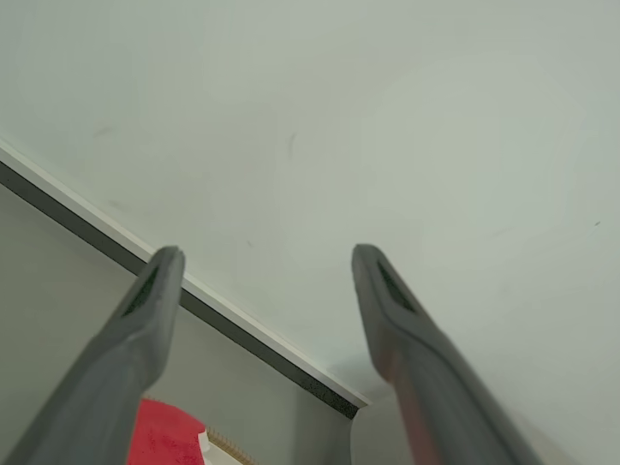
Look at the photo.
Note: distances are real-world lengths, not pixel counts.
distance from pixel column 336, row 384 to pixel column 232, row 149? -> 53.8 cm
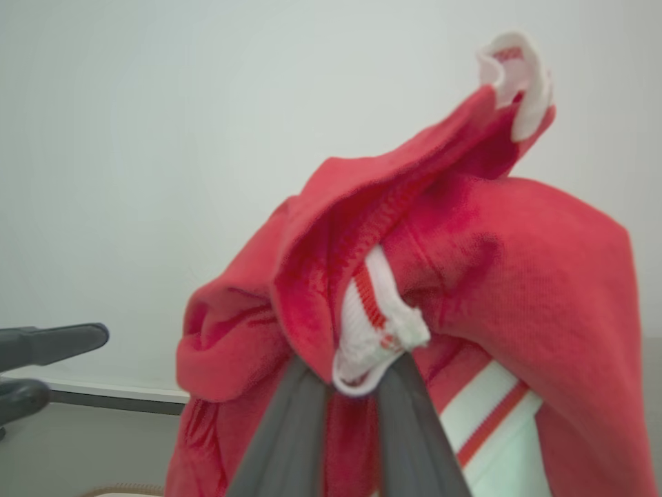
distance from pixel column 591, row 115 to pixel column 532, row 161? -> 10.4 cm
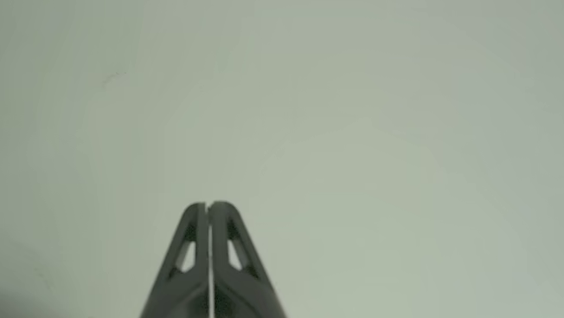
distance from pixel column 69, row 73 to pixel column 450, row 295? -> 70.4 cm
